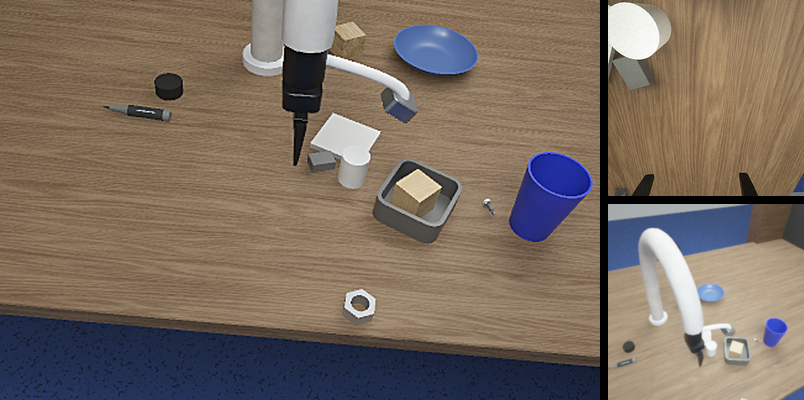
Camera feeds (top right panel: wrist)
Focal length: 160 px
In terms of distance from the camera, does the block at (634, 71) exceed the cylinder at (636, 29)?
yes
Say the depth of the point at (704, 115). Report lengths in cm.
23.7 centimeters
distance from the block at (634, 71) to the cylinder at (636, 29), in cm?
6.6 centimeters
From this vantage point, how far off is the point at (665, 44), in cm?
18.6 centimeters
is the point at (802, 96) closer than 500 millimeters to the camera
yes
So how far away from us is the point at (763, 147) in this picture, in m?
0.273 meters
